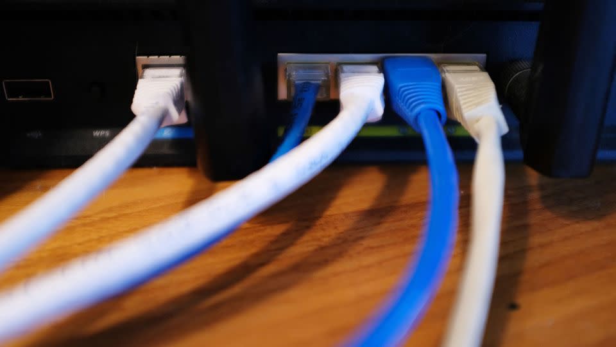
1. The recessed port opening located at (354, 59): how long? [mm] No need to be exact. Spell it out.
fifty-nine millimetres
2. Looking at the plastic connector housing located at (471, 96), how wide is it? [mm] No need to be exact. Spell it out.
fourteen millimetres
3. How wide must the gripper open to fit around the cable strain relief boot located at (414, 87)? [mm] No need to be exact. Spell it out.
fifteen millimetres
